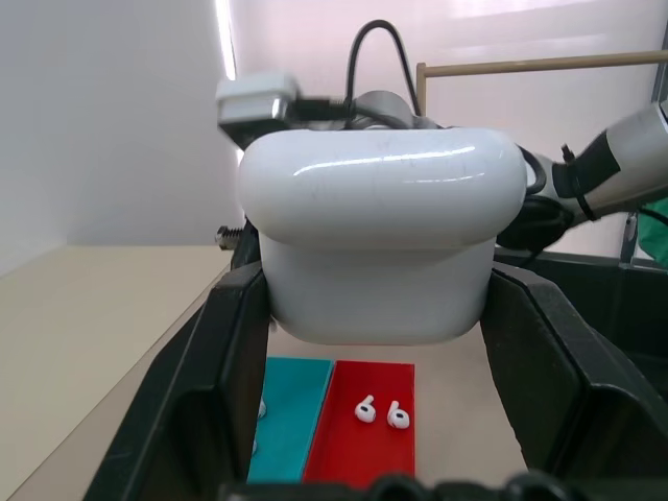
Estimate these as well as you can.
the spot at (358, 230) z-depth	0.08 metres
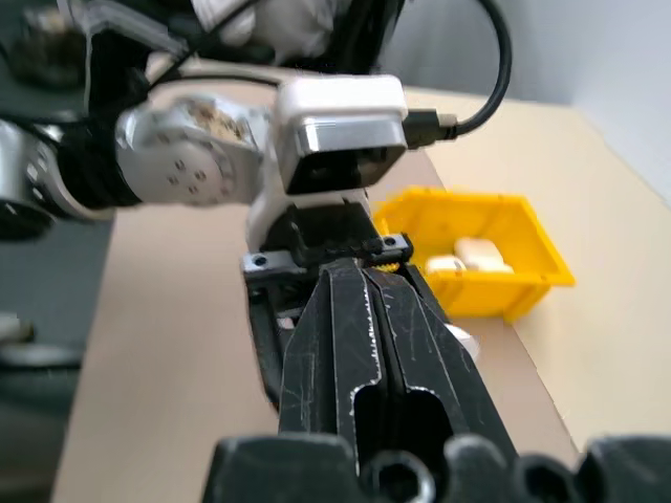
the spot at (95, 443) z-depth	0.28 metres
